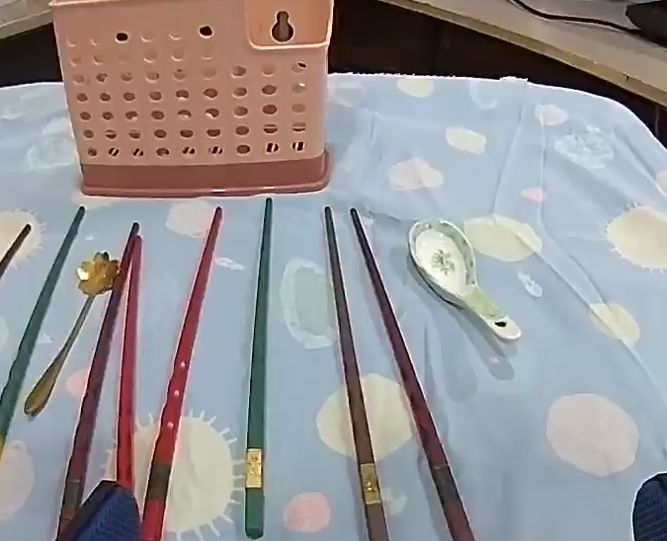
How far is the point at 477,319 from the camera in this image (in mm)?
326

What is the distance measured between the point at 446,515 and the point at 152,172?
30.9 centimetres

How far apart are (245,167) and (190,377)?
177mm

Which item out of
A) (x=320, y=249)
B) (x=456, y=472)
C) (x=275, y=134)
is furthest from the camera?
(x=275, y=134)

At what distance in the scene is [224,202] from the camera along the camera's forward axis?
1.368 feet

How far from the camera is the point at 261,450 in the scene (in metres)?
0.258

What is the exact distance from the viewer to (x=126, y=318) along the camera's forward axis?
1.065 ft

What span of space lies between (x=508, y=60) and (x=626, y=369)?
2.109ft

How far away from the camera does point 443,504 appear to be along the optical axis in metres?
0.237

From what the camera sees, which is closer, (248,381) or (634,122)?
(248,381)

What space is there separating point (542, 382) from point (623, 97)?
1.724 ft

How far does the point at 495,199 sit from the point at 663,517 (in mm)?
352

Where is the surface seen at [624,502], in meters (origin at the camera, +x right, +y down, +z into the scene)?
(0.125, 0.100, 0.231)

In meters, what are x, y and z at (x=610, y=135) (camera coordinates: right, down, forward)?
(0.239, -0.122, 0.490)

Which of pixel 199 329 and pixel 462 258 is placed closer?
pixel 199 329

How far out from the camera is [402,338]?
316 mm

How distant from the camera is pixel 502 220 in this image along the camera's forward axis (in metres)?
0.400

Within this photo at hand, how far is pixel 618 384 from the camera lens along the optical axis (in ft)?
0.935

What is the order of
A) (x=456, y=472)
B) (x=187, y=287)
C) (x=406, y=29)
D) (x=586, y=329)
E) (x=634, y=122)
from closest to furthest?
(x=456, y=472), (x=586, y=329), (x=187, y=287), (x=634, y=122), (x=406, y=29)

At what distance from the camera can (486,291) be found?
342mm

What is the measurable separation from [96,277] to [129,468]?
0.444 ft

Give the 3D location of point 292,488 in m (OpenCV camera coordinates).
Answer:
(-0.018, 0.091, 0.246)

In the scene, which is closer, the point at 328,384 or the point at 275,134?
the point at 328,384
